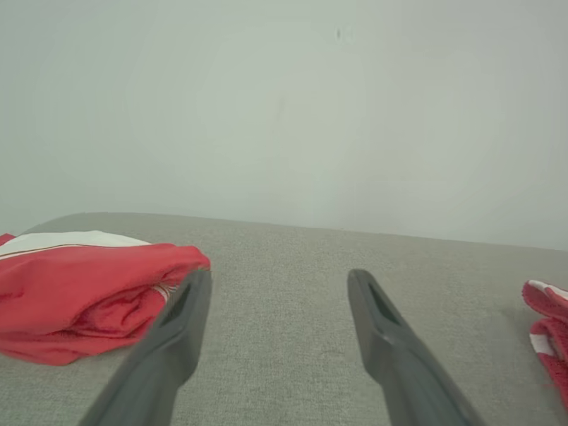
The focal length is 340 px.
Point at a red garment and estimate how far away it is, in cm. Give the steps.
Position in the image: (60, 304)
Edges: (47, 363), (54, 248)
Size in the image = √((54 − 47)² + (363 − 248)²) = 115 px
Real size ≈ 7.9 cm
Depth = focal length × real size / size in the image = 340 × 7.9 / 115 = 23.4 cm
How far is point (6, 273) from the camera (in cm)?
22.5
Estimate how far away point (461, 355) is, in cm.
25.2
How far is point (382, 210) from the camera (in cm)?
62.4
